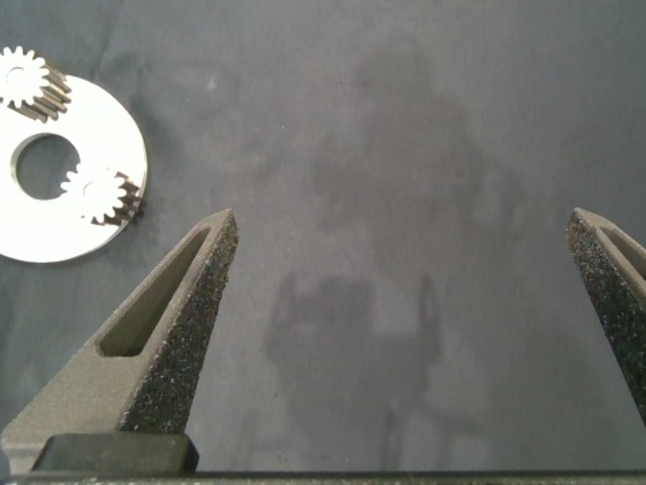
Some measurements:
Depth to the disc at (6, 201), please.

335 millimeters.

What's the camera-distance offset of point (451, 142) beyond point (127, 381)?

Just about 260 millimeters.

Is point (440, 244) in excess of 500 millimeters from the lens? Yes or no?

no

